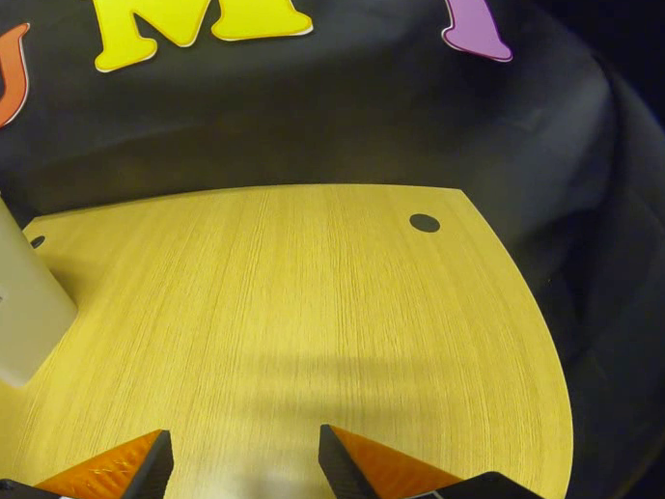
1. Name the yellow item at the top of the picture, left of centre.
A letter M
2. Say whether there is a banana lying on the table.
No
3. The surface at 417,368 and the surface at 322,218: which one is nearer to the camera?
Looks like the surface at 417,368.
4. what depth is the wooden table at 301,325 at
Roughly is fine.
I'd estimate 352 mm.
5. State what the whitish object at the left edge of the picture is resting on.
The whitish object is on the wooden table.
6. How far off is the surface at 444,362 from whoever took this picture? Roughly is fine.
About 319 mm from the camera.
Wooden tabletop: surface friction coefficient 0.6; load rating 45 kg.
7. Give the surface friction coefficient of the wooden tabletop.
0.6
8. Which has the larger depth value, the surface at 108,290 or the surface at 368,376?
The surface at 108,290 is the more distant one.
